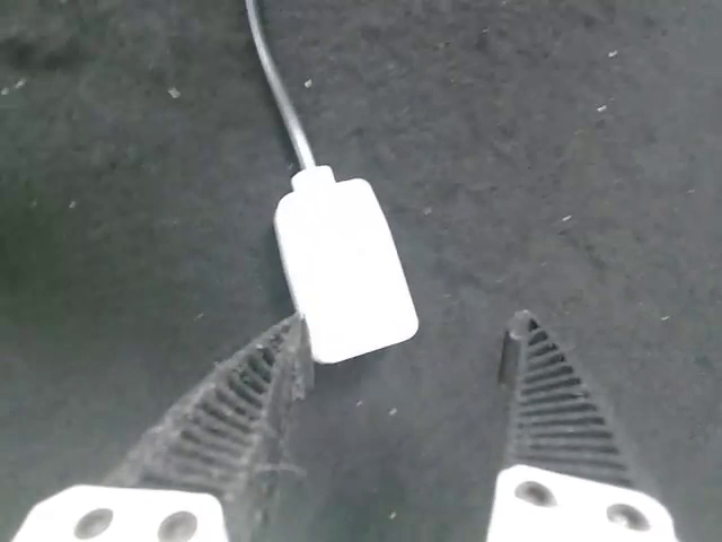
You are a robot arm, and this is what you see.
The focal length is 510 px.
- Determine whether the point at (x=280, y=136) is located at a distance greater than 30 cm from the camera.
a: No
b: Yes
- a
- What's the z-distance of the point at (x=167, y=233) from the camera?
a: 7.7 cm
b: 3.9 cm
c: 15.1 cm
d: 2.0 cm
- c
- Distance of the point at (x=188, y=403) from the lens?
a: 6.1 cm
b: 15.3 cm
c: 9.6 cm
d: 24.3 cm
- c
